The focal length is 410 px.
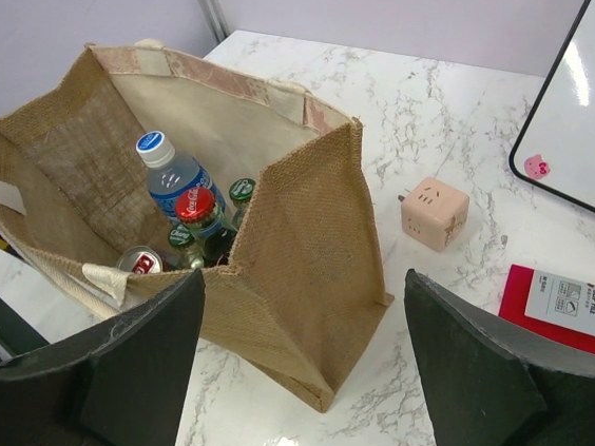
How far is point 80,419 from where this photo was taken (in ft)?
0.229

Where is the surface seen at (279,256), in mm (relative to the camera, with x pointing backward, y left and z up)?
(-277, 12, -23)

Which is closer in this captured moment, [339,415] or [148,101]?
[339,415]

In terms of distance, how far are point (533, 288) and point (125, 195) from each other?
18.85 inches

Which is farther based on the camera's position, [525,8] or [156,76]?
[525,8]

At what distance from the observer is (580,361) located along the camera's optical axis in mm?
69

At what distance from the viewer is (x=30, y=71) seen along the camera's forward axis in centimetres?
69.3

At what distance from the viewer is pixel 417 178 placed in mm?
558

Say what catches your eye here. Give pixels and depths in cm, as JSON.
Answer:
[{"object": "pink cube", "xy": [435, 213], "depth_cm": 44.7}]

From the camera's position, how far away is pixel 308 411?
1.339 ft

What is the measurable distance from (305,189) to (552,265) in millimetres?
324

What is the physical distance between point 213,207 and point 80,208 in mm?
271

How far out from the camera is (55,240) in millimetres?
354

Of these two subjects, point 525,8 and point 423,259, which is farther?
point 525,8

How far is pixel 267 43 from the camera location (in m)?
0.875

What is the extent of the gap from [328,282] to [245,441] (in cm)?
18.6

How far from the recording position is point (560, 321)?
1.289 feet

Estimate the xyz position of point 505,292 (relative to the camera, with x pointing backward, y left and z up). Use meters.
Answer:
(-0.428, -0.220, -0.074)
